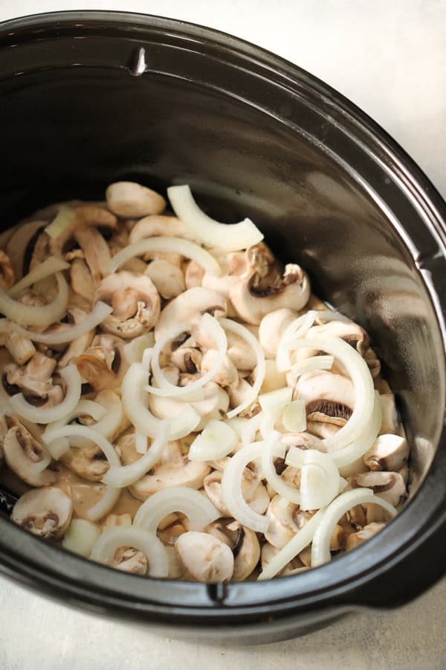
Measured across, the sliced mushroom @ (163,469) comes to 3.5 centimeters.
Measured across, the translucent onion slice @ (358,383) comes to 5.0 centimeters.
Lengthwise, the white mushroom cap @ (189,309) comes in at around 4.3 centimeters.
